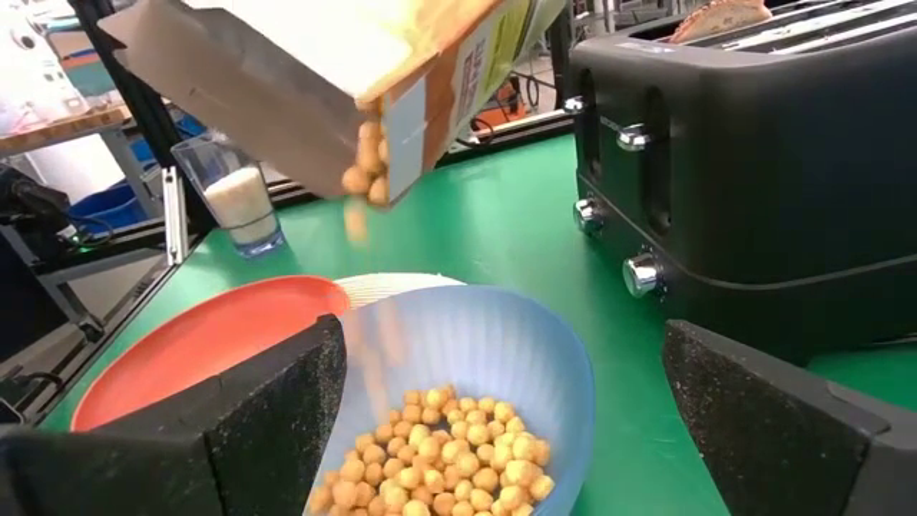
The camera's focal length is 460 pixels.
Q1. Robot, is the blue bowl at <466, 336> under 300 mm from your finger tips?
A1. yep

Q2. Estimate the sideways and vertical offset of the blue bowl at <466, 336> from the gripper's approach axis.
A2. left 6 mm, then down 84 mm

